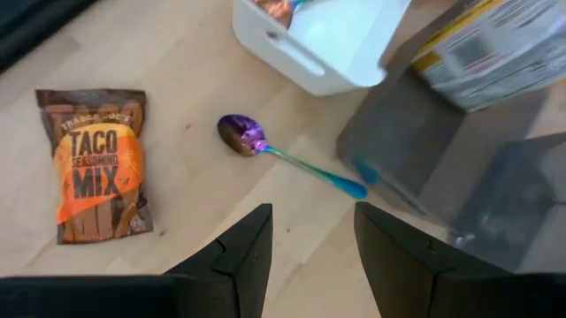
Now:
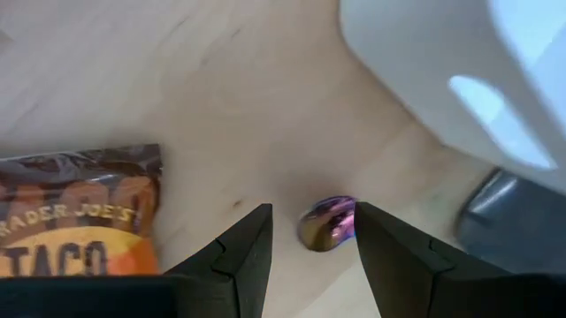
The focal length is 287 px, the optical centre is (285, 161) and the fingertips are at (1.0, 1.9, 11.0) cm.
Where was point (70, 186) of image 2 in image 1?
[101, 107]
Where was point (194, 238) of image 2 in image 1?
[164, 147]
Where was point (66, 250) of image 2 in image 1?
[98, 133]
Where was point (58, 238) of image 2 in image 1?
[94, 128]
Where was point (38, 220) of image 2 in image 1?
[85, 120]
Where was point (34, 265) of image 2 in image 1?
[83, 139]
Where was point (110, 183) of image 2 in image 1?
[120, 105]
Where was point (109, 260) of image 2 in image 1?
[117, 138]
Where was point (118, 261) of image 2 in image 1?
[121, 140]
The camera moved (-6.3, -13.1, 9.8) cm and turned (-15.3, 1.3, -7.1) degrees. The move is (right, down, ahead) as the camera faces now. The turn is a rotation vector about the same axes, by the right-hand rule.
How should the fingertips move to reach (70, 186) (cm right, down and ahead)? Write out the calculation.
Same point in image 1: (101, 107)
Lens distortion: small
Without the rotation = (101, 107) rotated by (15.3, -1.3, 7.1) degrees = (86, -7)
Disparity in y = -7 - 186 = -193 px
Pixels from centre = -7 - 161 = -168 px
Depth = (focal length * move down - pixels from centre * move ahead) / disparity = (287 * (-13.1) - (-168) * 9.8) / (-193) = (-3759.7 - (-1646.4)) / (-193) = -2113.3 / (-193) = 10.9 cm
Right of the camera = (x - centre x) * depth / focal length = (70 - 285) * 10.9 / 287 = -8.2 cm
Down from the camera = (y - centre y) * depth / focal length = (186 - 161) * 10.9 / 287 = 0.9 cm
From the fingertips = (right, down, depth) - fingertips = (-8.2, 0.9, 10.9) - (1.0, 1.9, 11.0) = (-9.2, -1.0, -0.1) cm
Would closing now pinch that exact spot? no
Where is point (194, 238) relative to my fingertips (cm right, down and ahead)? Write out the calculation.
Same point in image 1: (164, 147)
Lens distortion: small
Without the rotation = (164, 147) rotated by (15.3, -1.3, 7.1) degrees = (157, 50)
Disparity in y = 50 - 238 = -188 px
Pixels from centre = 50 - 161 = -111 px
Depth = (focal length * move down - pixels from centre * move ahead) / disparity = (287 * (-13.1) - (-111) * 9.8) / (-188) = (-3759.7 - (-1087.8)) / (-188) = -2671.9 / (-188) = 14.2 cm
Right of the camera = (x - centre x) * depth / focal length = (194 - 285) * 14.2 / 287 = -4.5 cm
Down from the camera = (y - centre y) * depth / focal length = (238 - 161) * 14.2 / 287 = 3.8 cm
From the fingertips = (right, down, depth) - fingertips = (-4.5, 3.8, 14.2) - (1.0, 1.9, 11.0) = (-5.5, 1.9, 3.2) cm
Would closing now pinch that exact spot? no
